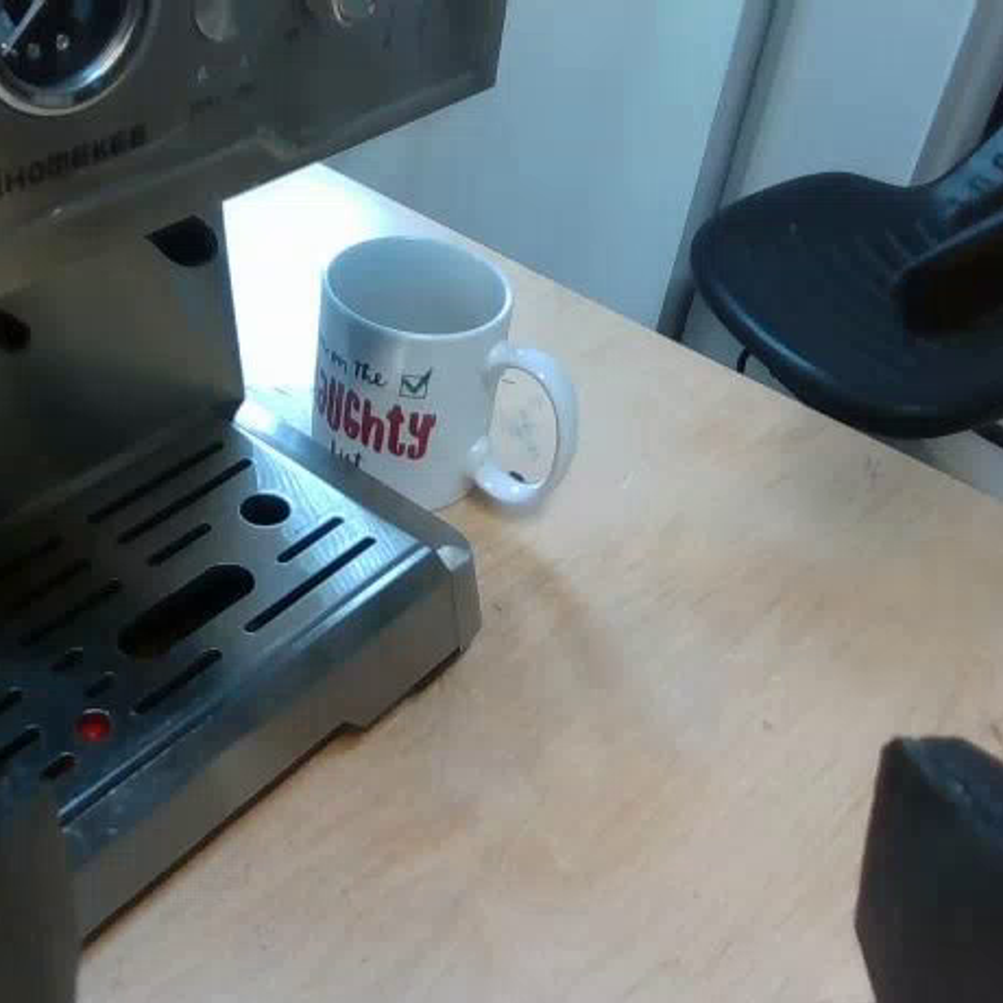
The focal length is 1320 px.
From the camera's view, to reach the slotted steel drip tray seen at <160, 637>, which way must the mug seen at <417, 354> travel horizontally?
left

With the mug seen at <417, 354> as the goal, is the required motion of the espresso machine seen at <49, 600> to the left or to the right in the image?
right

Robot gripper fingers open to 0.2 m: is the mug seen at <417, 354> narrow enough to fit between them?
Yes

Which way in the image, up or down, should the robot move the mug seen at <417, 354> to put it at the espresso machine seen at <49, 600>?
down

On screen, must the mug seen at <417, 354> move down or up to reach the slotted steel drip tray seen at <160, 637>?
down

